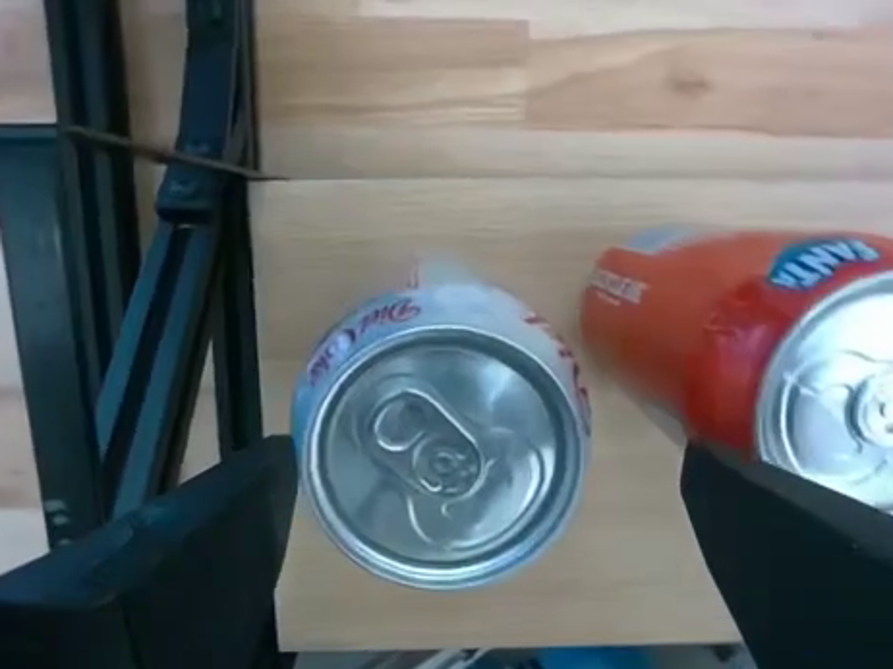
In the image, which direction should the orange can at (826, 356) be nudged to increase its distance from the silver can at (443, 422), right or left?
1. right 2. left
1
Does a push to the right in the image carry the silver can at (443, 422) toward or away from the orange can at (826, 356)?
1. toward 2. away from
1
